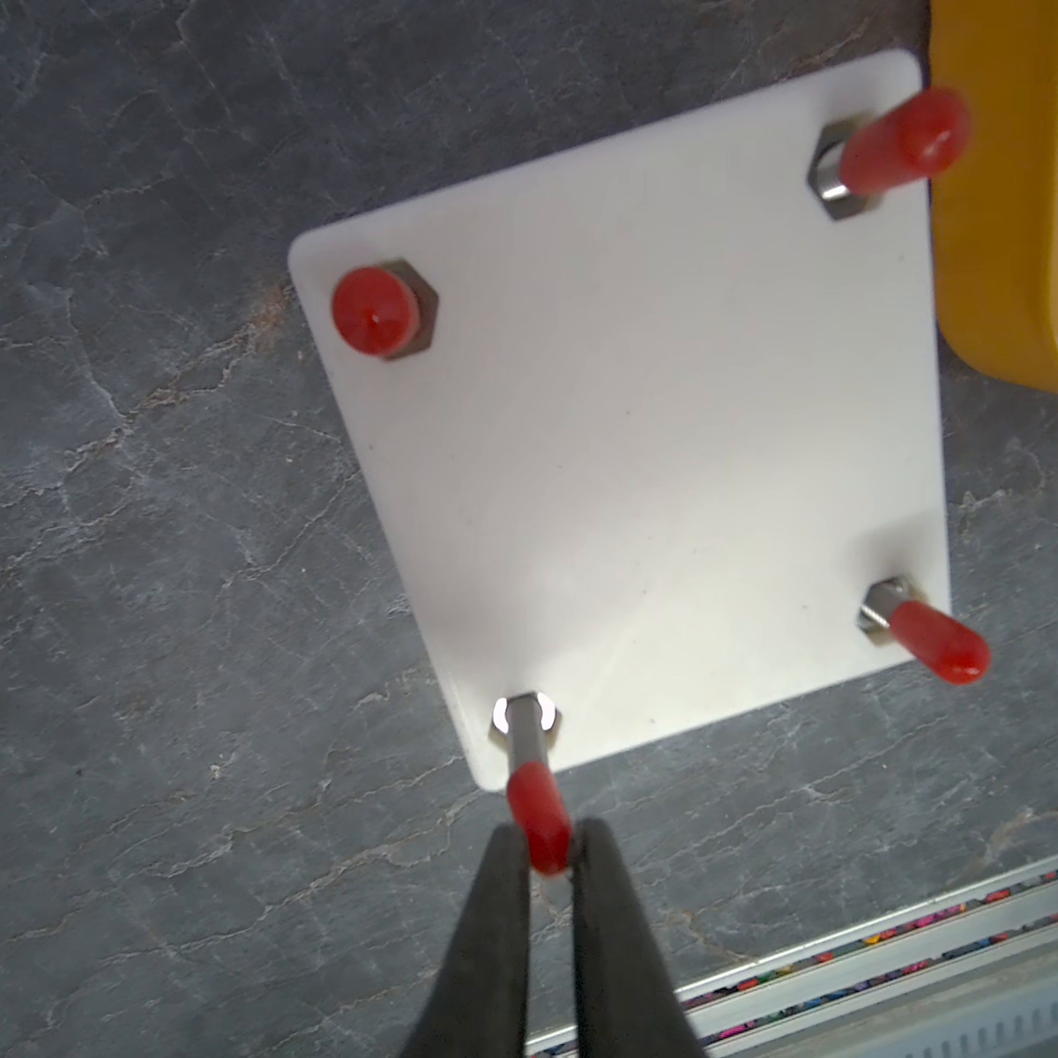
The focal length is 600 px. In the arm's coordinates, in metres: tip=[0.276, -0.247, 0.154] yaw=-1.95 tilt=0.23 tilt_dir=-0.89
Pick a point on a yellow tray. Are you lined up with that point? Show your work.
Yellow tray: pixel (1051, 262)
Spot straight below the gripper: (539, 858)
Error right in the picture ≈ 0.140 m
Error up in the picture ≈ 0.092 m
Picture right, in the arm's axes = (cos(yaw), sin(yaw)) = (cos(-1.95), sin(-1.95)) = (-0.370, -0.929)
Picture up, in the arm's axes = (-sin(yaw), cos(yaw)) = (0.929, -0.370)
Move = error right × picture right + error up × picture up = 0.140 × (-0.370, -0.929) + 0.092 × (0.929, -0.370) = (0.034, -0.164) m
New position = tip + move = (0.276, -0.247) + (0.034, -0.164) = (0.310, -0.411) m
Length of the move = √(0.034² + (-0.164)²) = 0.167 m
Lined up (within 0.02 m)? 0.167 ≥ 0.02, so no
